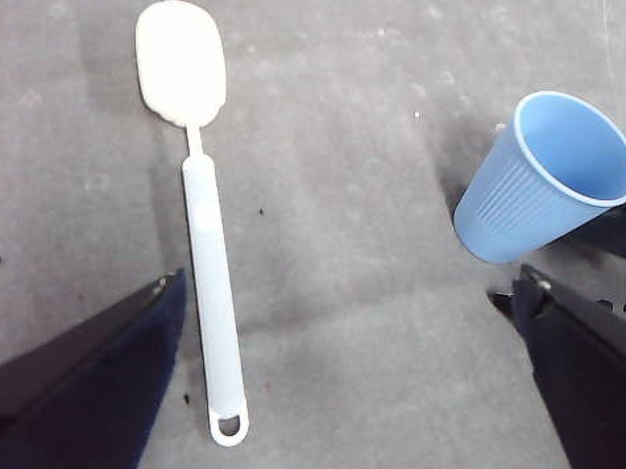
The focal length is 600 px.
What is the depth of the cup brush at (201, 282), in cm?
35.9
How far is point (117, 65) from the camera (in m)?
0.41
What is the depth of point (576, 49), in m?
0.61
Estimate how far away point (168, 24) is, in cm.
37.8
